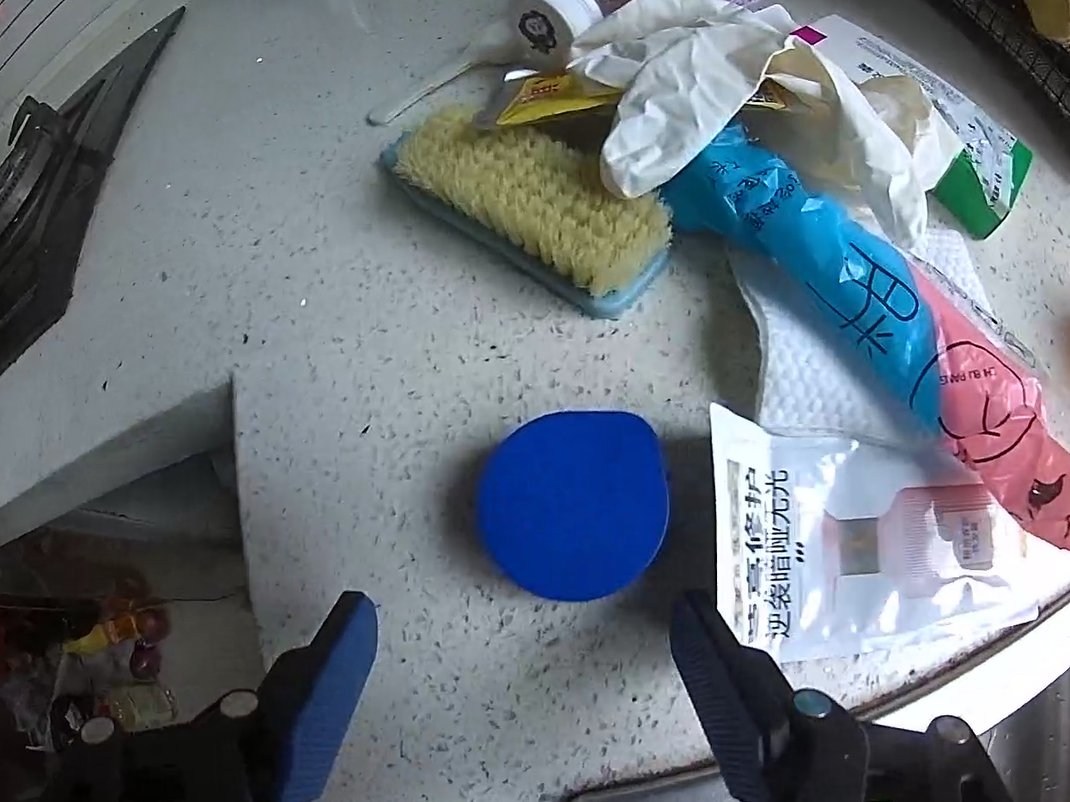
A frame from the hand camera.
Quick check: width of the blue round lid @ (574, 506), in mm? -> 43 millimetres
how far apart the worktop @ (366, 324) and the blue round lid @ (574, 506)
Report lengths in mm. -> 101 millimetres
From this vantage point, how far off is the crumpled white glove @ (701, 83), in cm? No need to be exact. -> 11 centimetres
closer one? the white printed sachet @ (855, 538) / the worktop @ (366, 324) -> The white printed sachet
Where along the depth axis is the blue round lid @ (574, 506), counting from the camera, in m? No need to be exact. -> 0.11 metres
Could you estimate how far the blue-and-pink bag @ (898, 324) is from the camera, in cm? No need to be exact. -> 11 centimetres
